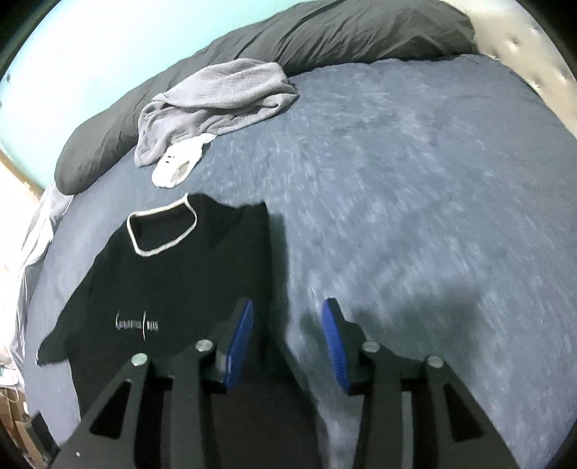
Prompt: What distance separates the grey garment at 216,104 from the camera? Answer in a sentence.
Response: I'd say 37.3cm.

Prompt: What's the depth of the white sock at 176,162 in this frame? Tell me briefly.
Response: Looks like 36.9cm.

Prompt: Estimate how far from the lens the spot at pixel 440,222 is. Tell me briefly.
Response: 17.8cm from the camera.

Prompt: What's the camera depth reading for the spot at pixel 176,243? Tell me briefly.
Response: Looks like 27.0cm.

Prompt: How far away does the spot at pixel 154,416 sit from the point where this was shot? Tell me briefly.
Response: About 4.7cm.

